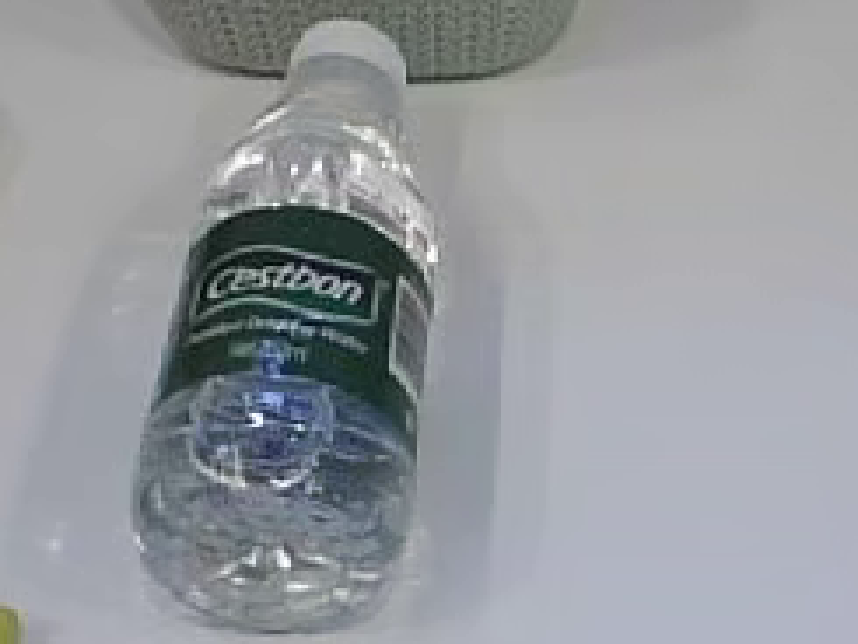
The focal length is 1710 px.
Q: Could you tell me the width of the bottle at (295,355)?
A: Approx. 59 millimeters
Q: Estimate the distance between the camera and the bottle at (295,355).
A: Approx. 371 millimeters
